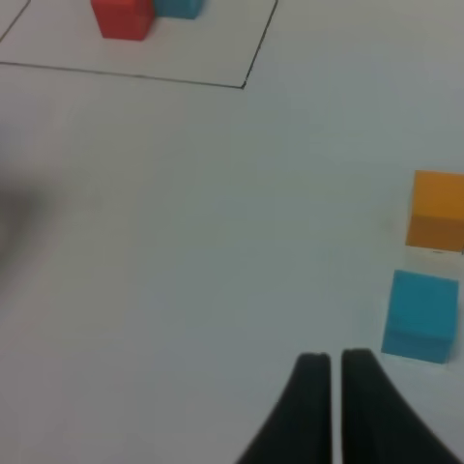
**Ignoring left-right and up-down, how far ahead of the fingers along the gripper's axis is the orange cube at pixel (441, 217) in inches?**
10.6

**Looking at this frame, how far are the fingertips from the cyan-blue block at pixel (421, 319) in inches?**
9.5

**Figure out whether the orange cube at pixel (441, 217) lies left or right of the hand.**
right

